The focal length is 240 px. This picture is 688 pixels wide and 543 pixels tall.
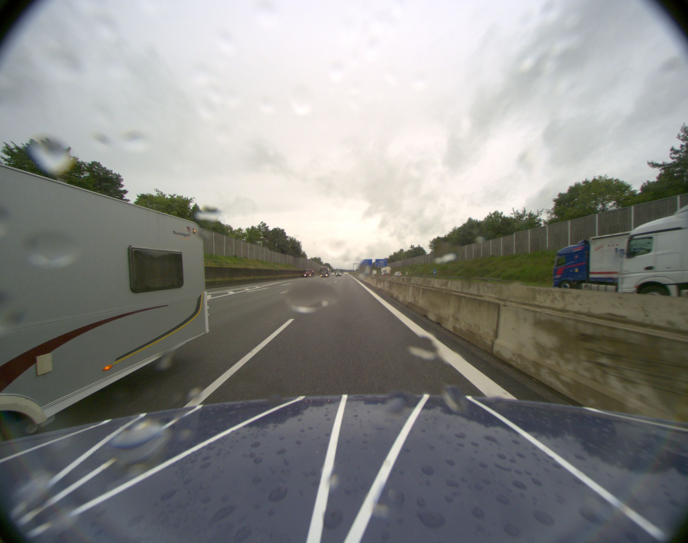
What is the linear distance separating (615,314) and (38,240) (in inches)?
399

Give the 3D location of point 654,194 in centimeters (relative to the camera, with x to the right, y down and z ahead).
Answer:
(3612, -936, 2825)

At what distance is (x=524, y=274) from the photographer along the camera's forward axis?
36.2 m

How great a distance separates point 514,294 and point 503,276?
117 feet

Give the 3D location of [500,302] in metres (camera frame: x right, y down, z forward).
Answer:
(6.63, 1.20, 10.32)

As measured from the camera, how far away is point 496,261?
163 feet

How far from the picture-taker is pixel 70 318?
2339 millimetres

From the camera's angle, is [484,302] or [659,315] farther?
[484,302]

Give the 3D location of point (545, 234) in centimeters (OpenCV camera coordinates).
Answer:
(3434, -674, 4135)

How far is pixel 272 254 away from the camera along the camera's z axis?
260 feet

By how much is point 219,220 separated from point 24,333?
54.8m

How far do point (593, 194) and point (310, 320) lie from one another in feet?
152

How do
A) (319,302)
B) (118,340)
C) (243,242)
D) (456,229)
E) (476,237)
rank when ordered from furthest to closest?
1. (456,229)
2. (476,237)
3. (243,242)
4. (319,302)
5. (118,340)

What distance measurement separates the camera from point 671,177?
995 inches

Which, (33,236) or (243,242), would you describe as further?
(243,242)

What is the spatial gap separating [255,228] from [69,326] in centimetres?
7409

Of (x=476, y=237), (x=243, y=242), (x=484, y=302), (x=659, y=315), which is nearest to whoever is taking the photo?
(x=659, y=315)

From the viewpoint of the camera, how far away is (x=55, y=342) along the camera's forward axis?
221cm

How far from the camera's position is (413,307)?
29.6ft

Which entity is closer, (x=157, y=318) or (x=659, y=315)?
(x=157, y=318)

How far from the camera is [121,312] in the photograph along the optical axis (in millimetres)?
2865

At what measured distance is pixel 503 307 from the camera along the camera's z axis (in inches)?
387

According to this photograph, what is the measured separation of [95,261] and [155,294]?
969 mm
